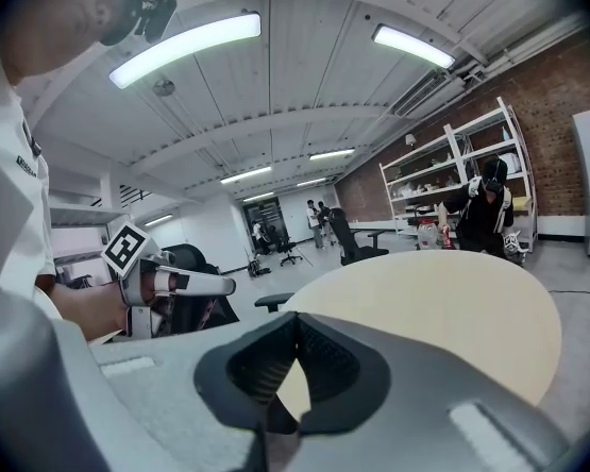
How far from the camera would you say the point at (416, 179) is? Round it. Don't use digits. two hundred eighty-seven centimetres
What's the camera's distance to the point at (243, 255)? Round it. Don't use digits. four hundred seventy centimetres
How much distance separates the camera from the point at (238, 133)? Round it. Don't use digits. two hundred thirteen centimetres
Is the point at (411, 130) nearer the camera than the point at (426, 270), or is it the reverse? the point at (426, 270)
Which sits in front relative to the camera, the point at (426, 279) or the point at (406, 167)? the point at (426, 279)
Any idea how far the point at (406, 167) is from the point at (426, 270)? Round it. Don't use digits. three hundred seventy-one centimetres
